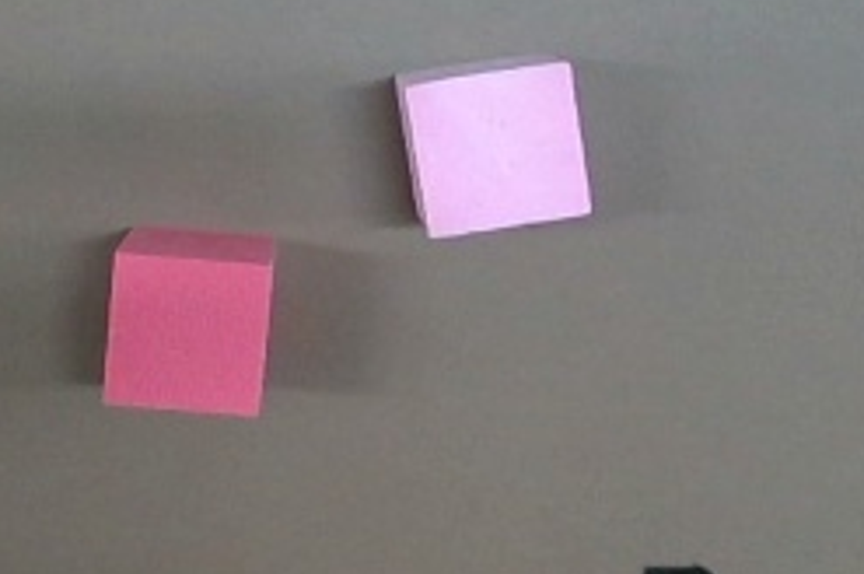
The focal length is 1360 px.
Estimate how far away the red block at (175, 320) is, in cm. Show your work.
Real span ≈ 6.1 cm
Edges: (110, 316), (270, 328)
Span in the image = sqrt((270 - 110)^2 + (328 - 316)^2) = 160 px
Distance from the camera = focal length * real span / span in the image = 1360 * 6.1 / 160 = 51.9 cm
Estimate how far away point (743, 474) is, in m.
0.58
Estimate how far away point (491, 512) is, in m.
0.58
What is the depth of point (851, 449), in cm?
58.0
